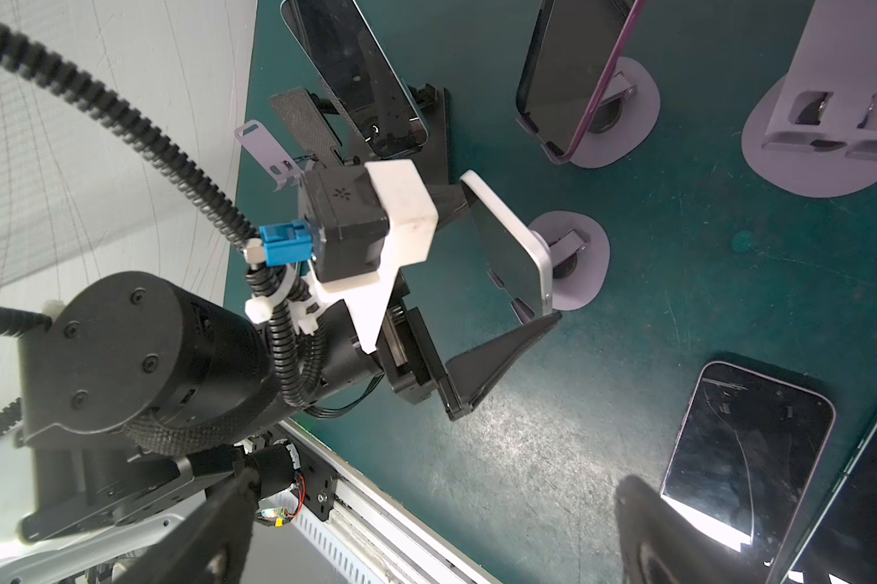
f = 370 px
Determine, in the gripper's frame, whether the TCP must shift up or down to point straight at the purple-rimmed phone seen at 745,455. down
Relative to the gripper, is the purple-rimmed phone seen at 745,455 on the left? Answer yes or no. no
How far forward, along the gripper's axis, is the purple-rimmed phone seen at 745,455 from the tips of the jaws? about 4.5 in
